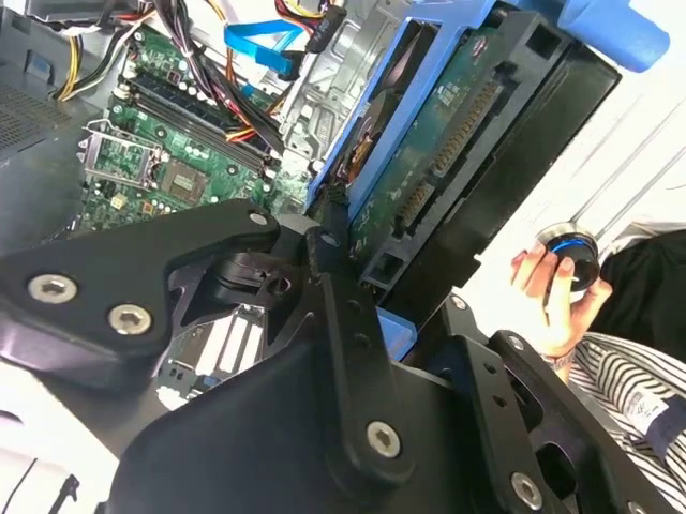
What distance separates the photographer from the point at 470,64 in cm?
9.9

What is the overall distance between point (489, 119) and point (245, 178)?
36.8 centimetres

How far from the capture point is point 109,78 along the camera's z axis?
1.293ft

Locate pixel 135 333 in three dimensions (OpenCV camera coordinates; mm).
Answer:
(-31, 12, 63)

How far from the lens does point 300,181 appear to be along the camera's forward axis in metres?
0.432

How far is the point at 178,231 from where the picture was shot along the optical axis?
8.8 cm

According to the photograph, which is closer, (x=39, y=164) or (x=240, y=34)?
(x=240, y=34)

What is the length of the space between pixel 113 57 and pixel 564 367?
0.578m

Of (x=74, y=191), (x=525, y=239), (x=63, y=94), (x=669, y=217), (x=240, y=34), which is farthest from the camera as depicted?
(x=669, y=217)

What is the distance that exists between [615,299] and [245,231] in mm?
797

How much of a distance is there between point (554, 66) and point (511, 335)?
0.070 m

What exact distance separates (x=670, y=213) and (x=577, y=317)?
0.351 meters

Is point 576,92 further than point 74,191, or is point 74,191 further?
point 74,191

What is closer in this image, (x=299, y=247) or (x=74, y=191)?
(x=299, y=247)

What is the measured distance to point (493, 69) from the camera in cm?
8.9

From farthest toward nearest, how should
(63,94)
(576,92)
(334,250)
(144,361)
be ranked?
(63,94) > (334,250) > (576,92) > (144,361)

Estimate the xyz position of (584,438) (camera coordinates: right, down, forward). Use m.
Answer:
(0.052, 0.039, 0.090)

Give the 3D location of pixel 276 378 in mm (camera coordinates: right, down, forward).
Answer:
(-11, 21, 72)

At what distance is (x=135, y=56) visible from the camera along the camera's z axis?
0.373 m

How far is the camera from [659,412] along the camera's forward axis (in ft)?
2.049

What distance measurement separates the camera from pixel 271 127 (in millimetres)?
339

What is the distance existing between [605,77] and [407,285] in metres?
0.063

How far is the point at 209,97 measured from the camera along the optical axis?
0.361 m
